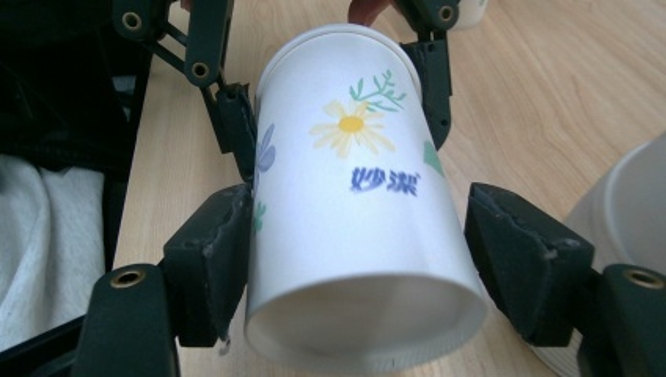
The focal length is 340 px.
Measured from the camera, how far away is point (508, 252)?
73 mm

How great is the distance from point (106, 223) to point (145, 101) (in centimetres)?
11.9

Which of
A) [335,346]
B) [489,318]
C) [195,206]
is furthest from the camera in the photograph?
[195,206]

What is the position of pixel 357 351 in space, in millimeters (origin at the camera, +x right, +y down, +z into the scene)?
(7, 47, 97)

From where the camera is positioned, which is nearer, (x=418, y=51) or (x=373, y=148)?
(x=373, y=148)

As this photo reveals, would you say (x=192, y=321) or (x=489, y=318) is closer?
(x=192, y=321)

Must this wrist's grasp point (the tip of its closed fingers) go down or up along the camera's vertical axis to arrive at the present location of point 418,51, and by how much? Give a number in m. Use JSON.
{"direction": "up", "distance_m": 0.058}

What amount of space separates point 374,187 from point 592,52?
298 mm

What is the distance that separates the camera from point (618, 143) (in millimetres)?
219

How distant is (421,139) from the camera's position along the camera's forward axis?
8.4 cm

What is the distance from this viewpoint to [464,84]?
26.9 centimetres

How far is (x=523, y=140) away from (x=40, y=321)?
0.323 metres

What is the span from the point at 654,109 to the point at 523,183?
11.0cm

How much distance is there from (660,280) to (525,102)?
8.62 inches

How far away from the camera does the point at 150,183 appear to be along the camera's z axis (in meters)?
0.264

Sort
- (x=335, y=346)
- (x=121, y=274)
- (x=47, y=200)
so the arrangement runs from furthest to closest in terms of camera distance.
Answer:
1. (x=47, y=200)
2. (x=335, y=346)
3. (x=121, y=274)

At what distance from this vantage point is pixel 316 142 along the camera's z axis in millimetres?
78

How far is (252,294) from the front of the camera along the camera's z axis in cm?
7.0

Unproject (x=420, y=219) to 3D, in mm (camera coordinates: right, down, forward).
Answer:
(17, 6, 68)

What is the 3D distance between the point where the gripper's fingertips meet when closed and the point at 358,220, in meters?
0.049

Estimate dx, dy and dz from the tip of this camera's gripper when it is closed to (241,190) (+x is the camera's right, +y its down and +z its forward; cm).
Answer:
(-3.2, -0.6, -2.4)

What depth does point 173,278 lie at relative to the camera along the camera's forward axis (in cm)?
6.6

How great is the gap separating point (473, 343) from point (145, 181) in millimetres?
251

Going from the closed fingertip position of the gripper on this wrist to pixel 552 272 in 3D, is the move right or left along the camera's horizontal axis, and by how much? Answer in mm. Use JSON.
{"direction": "right", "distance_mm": 32}

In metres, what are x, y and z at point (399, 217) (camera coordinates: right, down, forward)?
(0.013, 0.006, 0.066)

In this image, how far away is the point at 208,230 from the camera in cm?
7.0

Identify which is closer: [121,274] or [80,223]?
[121,274]
